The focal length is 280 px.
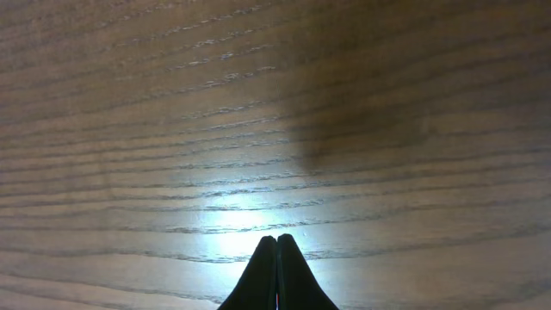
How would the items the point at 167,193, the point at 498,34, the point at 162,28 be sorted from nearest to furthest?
the point at 498,34 < the point at 162,28 < the point at 167,193

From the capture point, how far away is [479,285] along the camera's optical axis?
0.12m

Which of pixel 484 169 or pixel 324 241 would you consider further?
pixel 324 241

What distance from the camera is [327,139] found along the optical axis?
4.36 inches

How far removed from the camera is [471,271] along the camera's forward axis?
0.377 feet

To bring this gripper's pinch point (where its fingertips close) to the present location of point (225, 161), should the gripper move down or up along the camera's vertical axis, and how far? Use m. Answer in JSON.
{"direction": "up", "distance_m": 0.032}

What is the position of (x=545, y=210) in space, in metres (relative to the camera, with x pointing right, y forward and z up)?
(0.101, 0.103, -0.021)

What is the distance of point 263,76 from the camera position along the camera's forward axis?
0.11 metres

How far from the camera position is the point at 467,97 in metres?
0.10

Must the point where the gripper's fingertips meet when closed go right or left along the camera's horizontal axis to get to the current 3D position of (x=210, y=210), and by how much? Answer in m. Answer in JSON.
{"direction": "left", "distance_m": 0.029}

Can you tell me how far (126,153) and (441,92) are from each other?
13.3cm

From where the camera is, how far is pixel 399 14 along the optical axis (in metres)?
0.09

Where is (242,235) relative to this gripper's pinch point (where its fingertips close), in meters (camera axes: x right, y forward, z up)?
(-0.014, 0.036, -0.003)

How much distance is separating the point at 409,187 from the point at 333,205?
0.03 m

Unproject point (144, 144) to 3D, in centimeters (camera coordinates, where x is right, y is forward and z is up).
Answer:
(-5.9, 12.7, 0.4)

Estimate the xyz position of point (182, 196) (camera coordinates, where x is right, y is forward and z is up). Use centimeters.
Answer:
(-4.2, 13.1, -2.0)

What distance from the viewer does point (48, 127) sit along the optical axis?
13.4 cm

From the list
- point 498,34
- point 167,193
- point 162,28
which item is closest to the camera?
point 498,34

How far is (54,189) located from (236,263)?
0.10 meters

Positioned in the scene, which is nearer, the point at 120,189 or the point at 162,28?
the point at 162,28

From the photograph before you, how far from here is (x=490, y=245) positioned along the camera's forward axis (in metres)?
0.11

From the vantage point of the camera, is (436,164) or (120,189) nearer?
(436,164)

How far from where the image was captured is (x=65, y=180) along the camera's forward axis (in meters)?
0.14

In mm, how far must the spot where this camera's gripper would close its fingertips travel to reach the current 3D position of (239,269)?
50

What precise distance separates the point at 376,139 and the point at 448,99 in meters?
0.03

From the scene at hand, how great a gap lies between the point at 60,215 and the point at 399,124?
17.3 centimetres

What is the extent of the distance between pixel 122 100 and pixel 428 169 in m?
0.13
